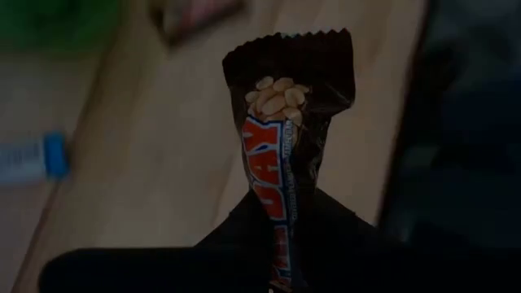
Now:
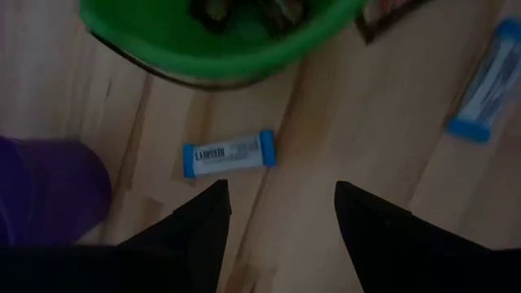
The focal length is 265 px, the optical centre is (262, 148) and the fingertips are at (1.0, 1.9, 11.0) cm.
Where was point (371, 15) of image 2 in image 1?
[168, 24]
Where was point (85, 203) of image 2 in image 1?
out of view
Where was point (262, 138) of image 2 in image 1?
[47, 146]
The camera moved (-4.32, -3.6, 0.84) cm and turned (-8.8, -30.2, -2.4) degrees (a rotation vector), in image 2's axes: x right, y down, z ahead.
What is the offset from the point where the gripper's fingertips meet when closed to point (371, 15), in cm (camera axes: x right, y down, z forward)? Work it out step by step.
Same point in image 1: (168, 24)
Lens distortion: small
With the camera's turn undone = (168, 24) rotated by (8.8, 30.2, 2.4) degrees = (317, -25)
Parallax in x = 317 - 371 = -54 px
Pixels from centre = 317 - 262 = 55 px
Depth = (focal length · move right - pixels from centre · move ahead) / parallax = (265 · (-4.32) - 55 · 0.84) / (-54) = (-1144.8 - 46.2) / (-54) = -1191 / (-54) = 22.1 cm
Right of the camera ≈ 9.2 cm
Down from the camera ≈ -11.4 cm
Offset = (right, down, depth) - fingertips = (9.2, -11.4, 22.1) - (1.0, 1.9, 11.0) = (8.2, -13.3, 11.1) cm
Between the fingers? no
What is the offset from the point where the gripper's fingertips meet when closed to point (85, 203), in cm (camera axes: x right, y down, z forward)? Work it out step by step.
Same point in image 1: out of view, so can't triangulate
Depth ≈ 25.2 cm
Right of the camera ≈ -17.1 cm
Down from the camera ≈ 5.3 cm
Offset = (right, down, depth) - fingertips = (-17.1, 5.3, 25.2) - (1.0, 1.9, 11.0) = (-18.1, 3.4, 14.2) cm
Between the fingers? no
